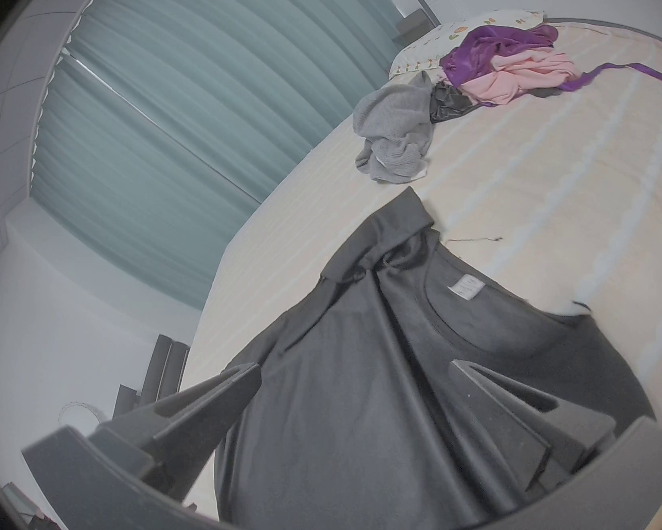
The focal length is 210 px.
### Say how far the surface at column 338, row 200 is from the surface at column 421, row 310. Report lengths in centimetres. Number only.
33.7

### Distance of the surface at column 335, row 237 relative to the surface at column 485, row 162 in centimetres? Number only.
27.1

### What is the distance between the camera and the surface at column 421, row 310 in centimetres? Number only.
18.9

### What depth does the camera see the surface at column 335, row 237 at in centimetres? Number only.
38.2

